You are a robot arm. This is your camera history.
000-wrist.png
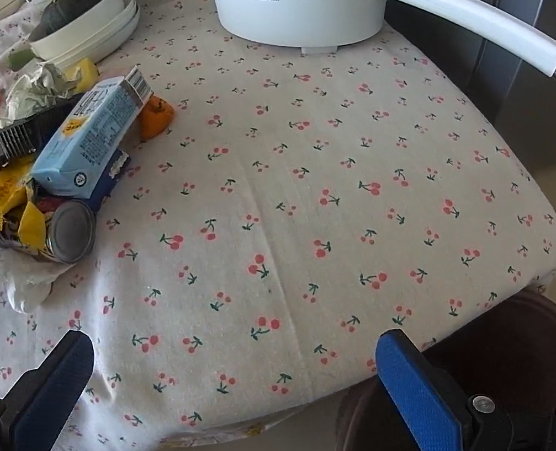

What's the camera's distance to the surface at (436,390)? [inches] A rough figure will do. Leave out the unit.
3

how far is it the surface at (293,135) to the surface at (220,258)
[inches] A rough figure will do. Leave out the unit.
5

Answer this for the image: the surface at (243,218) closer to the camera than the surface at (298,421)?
Yes

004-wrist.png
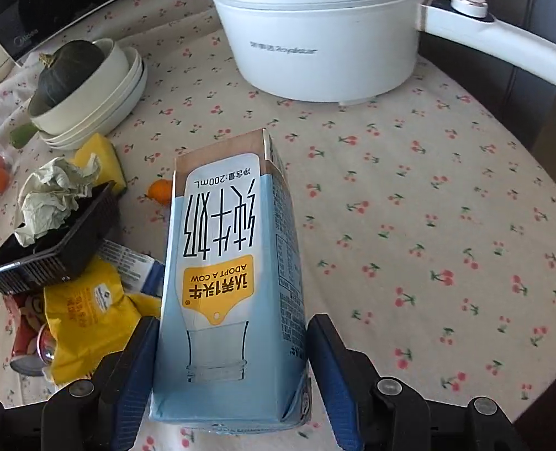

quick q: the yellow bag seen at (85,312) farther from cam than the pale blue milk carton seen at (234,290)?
Yes

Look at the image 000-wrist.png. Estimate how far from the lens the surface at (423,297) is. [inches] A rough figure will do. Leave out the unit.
8

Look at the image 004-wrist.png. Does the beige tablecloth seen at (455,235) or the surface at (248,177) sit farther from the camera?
beige tablecloth seen at (455,235)

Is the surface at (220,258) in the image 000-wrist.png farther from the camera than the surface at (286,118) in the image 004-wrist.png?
No

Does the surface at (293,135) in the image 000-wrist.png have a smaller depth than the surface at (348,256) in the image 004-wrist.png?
No

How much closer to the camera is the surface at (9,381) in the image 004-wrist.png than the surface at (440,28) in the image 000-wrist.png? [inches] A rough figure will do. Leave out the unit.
8

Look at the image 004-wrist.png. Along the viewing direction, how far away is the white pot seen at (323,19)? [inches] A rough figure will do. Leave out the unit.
9

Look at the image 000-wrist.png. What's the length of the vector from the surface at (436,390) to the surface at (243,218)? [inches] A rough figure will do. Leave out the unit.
7

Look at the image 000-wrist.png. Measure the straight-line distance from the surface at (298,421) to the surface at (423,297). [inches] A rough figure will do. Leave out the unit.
14

